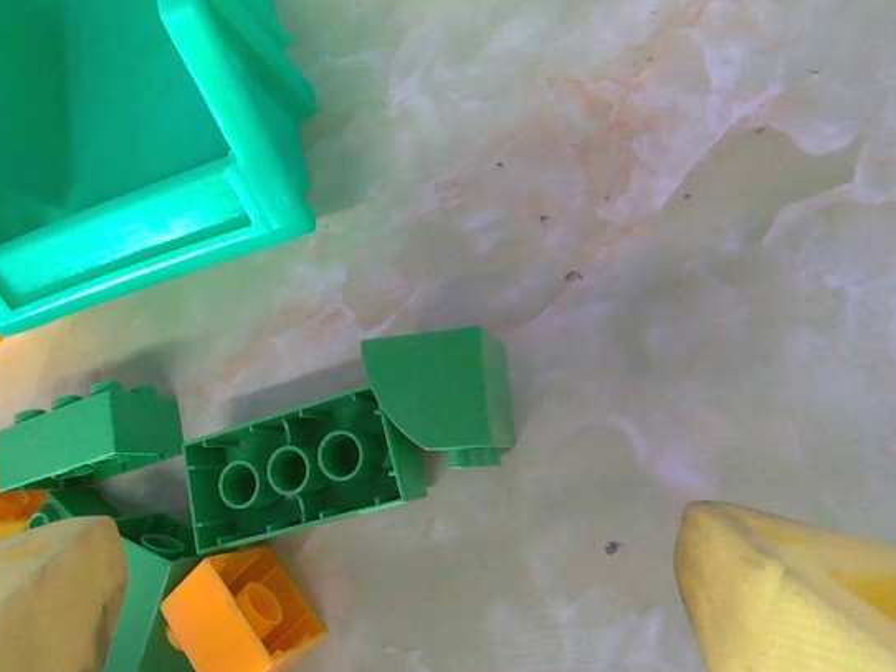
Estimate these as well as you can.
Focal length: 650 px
In this image, how far are the gripper's fingertips from the upturned green lego located at 300,468? Use centimeters. Number only. 9.5
